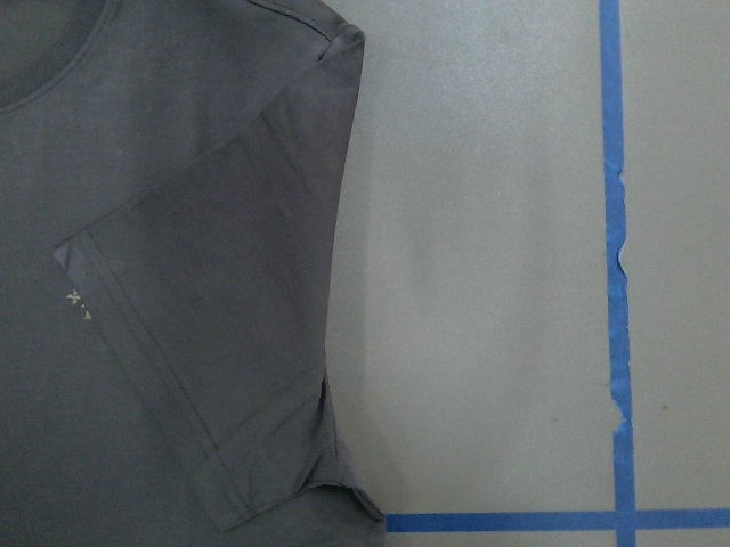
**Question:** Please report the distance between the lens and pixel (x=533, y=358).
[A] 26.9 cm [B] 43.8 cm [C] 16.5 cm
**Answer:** A

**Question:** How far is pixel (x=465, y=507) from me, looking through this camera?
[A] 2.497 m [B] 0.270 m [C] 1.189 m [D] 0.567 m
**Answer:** B

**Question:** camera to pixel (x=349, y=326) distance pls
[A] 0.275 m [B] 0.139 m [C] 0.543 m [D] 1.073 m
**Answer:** A

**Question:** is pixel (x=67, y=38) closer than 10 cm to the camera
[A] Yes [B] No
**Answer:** B

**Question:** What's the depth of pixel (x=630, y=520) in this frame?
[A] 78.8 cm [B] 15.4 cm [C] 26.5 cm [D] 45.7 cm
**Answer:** C

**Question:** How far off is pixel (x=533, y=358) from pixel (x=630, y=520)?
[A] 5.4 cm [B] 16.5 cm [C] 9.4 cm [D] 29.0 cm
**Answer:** C

